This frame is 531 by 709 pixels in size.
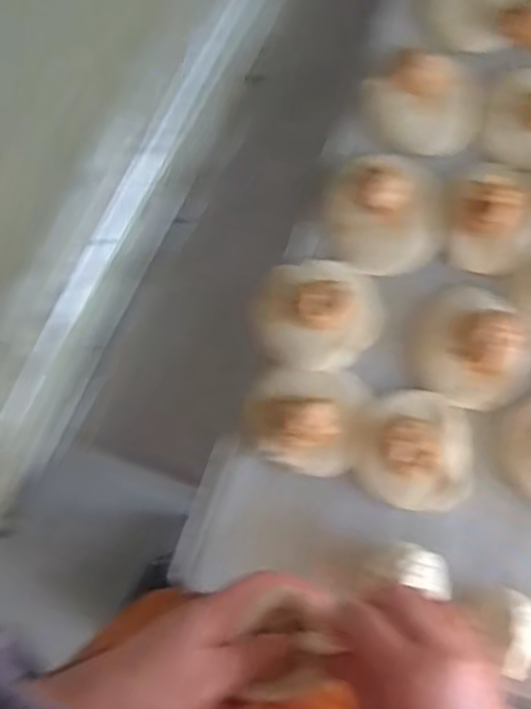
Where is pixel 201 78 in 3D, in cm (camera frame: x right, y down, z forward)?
(-5.0, -21.7, 59.1)

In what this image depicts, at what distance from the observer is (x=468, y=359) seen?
22.24 inches

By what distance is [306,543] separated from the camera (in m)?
0.59

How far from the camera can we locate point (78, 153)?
543mm

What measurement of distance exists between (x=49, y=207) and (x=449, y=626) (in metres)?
0.37

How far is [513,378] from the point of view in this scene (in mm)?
570

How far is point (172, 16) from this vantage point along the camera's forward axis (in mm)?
568

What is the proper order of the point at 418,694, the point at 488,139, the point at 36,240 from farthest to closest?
the point at 488,139 > the point at 36,240 > the point at 418,694

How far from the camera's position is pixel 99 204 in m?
0.57

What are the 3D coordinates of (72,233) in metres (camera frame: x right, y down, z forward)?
(-0.138, -0.088, 0.558)

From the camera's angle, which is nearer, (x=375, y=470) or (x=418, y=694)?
(x=418, y=694)

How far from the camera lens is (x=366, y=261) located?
0.59m

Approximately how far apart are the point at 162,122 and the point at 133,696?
1.301ft

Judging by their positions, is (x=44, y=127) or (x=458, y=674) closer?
(x=458, y=674)

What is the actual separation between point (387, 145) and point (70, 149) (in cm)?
25.9

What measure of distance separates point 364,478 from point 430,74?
1.087 ft

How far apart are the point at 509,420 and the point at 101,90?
39.7cm

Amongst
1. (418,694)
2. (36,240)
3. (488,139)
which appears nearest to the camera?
(418,694)

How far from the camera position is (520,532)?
57.0 cm

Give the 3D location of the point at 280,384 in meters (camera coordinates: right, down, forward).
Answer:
(0.013, 0.022, 0.596)

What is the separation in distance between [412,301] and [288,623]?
26.9 centimetres

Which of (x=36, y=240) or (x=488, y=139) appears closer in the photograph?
(x=36, y=240)

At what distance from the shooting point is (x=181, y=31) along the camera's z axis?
57.2cm
